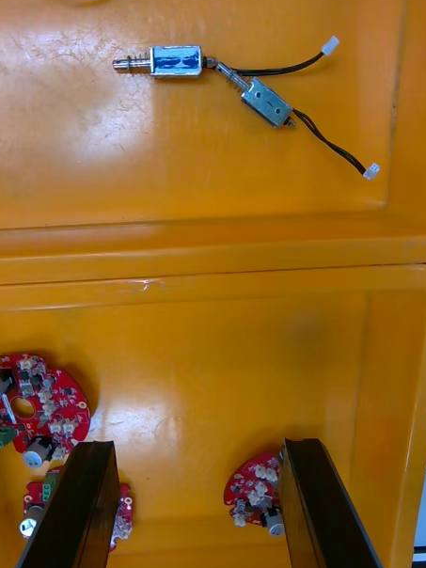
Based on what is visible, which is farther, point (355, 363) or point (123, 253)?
point (355, 363)

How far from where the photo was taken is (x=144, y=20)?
0.694ft

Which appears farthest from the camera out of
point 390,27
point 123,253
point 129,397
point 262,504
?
point 262,504

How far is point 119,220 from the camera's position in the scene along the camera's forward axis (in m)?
0.247

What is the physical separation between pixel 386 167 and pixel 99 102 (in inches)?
7.54

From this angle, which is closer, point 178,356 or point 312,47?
point 312,47

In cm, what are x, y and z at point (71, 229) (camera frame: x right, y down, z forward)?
(-9.2, -3.5, 23.7)

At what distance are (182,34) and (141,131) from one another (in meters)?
0.061

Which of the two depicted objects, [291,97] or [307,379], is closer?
[291,97]

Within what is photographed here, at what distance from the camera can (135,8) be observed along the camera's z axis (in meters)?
0.209

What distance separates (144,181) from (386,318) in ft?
0.622

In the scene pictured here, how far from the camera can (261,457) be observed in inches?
11.83

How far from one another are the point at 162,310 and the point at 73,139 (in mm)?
129

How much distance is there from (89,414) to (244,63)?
0.863 feet

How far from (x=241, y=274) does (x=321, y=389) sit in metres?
0.154

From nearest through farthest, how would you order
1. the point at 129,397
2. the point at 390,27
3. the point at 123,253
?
the point at 123,253 → the point at 390,27 → the point at 129,397

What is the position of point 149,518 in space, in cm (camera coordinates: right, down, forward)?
(-5.7, 21.1, 33.0)

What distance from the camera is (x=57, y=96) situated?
0.221m

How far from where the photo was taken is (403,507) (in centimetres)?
25.8

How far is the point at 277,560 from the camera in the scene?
34.1 cm

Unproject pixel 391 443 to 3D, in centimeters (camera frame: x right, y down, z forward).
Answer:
(12.4, 11.1, 26.1)

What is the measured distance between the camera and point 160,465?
0.312 metres

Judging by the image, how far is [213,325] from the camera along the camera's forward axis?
0.275 meters
